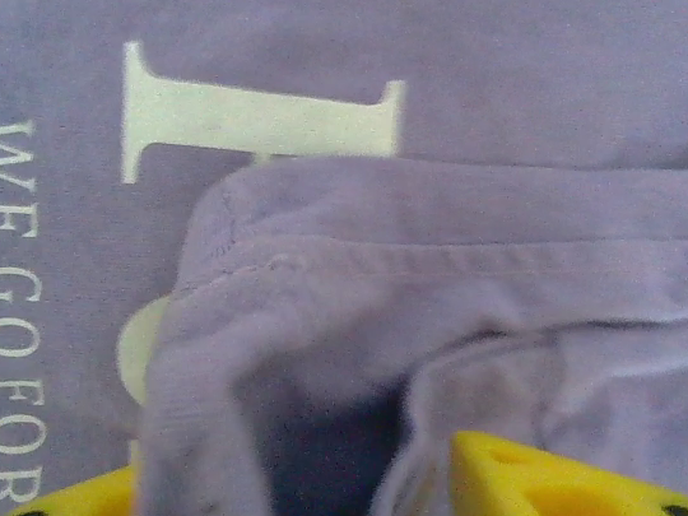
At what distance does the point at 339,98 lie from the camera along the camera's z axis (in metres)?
0.107

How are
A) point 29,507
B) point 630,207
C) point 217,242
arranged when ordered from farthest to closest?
point 630,207 > point 217,242 > point 29,507

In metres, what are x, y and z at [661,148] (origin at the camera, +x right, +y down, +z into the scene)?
(0.077, -0.027, 0.120)

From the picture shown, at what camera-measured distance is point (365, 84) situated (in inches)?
4.24

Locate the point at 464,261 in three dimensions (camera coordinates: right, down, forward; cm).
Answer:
(2.3, 0.1, 9.7)

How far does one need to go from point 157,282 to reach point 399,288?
0.051 meters

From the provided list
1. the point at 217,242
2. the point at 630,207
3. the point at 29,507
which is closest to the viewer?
the point at 29,507

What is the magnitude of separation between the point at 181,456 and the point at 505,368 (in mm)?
61

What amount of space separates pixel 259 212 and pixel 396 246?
26 mm

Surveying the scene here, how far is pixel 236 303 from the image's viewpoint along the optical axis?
8.1 centimetres

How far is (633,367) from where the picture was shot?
0.337ft

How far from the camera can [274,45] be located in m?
0.102

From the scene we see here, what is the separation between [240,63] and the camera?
10.2 cm

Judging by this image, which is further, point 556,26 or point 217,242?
point 556,26

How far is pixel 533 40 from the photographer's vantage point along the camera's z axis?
0.114m

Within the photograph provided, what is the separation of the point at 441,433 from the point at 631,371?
1.72 inches

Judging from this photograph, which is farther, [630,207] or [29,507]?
[630,207]

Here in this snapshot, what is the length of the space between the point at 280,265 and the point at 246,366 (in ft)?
0.059

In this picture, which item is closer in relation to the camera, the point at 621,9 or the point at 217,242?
the point at 217,242

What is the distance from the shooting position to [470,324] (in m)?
0.095

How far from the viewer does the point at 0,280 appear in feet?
0.327

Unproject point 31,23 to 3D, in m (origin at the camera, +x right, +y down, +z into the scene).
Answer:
(-0.058, -0.044, 0.094)

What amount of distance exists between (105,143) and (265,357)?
0.055 m
